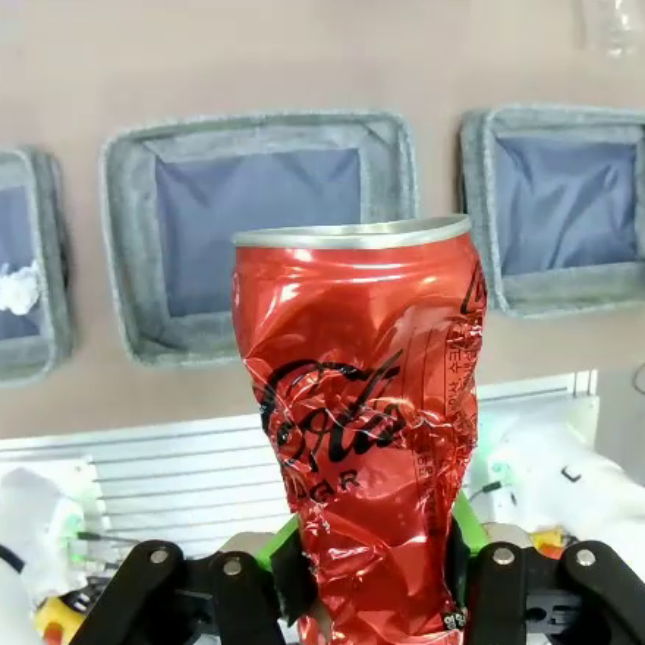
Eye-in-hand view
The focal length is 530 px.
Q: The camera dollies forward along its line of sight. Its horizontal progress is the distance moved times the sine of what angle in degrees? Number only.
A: 16
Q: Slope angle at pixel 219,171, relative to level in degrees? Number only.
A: 3
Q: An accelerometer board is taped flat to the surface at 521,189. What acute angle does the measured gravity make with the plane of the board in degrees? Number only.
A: 88
